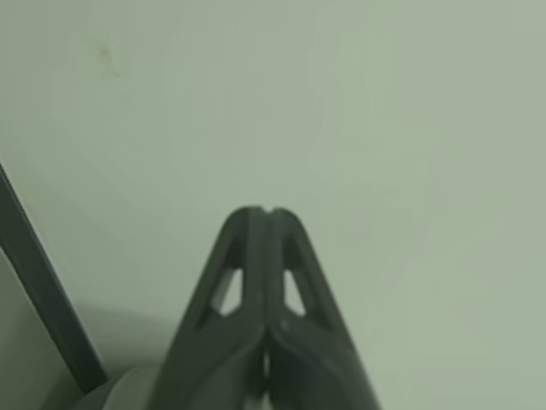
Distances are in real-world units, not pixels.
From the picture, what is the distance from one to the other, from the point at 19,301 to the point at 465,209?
49.6 centimetres

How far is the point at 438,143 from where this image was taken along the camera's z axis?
570mm

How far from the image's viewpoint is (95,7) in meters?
0.563

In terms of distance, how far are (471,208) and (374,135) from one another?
0.108 meters

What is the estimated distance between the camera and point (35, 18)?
0.573 m

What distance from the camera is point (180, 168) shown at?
0.641 metres

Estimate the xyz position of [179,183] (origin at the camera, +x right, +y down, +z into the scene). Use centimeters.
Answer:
(-9.1, -2.0, 65.3)

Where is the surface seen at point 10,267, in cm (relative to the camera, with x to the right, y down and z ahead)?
(-29.3, 7.1, 73.7)

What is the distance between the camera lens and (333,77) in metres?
0.564

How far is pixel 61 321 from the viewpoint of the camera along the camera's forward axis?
764mm

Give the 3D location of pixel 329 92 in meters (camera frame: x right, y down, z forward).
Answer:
(0.049, -0.095, 0.571)

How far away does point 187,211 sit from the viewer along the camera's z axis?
2.195 ft

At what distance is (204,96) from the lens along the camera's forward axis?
59.9cm

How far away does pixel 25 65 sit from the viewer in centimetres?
59.7
